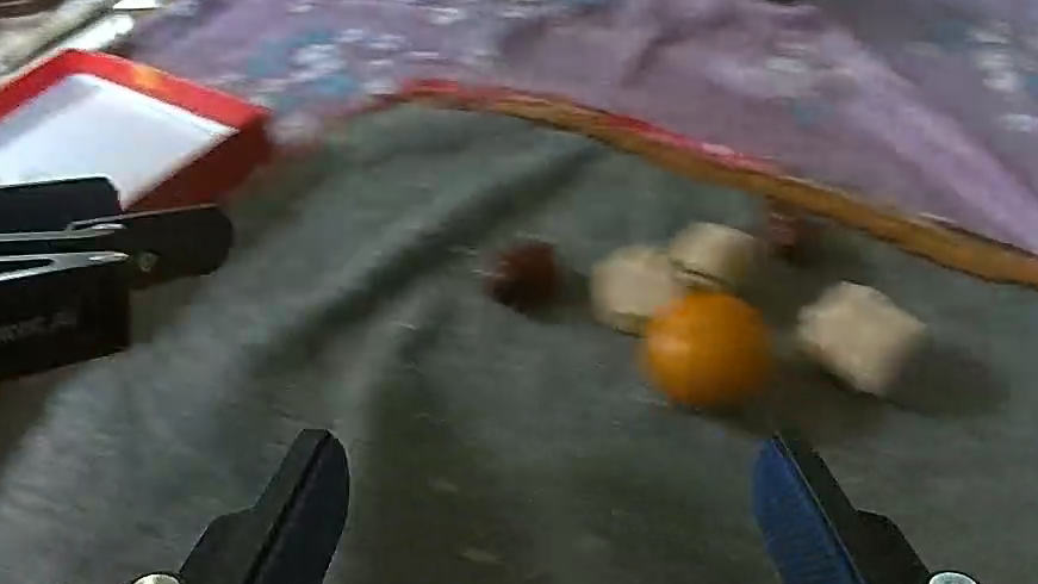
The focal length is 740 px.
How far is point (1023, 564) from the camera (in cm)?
15.7
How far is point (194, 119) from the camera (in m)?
0.37
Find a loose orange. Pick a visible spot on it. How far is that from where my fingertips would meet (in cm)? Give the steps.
Where the fingertips would meet: pixel (548, 458), depth ≈ 12.9 cm
Loose orange: pixel (708, 348), depth ≈ 19.7 cm
Ahead = object depth − fingertip depth = 19.7 − 12.9 = 6.8 cm
Right of the fingertips ≈ 4.4 cm
Down from the fingertips ≈ -1.1 cm
Straight-line distance = √(ahead² + right² + down²) = √(6.8² + 4.4² + (-1.1)²) = 8.2 cm
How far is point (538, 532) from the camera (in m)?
0.18
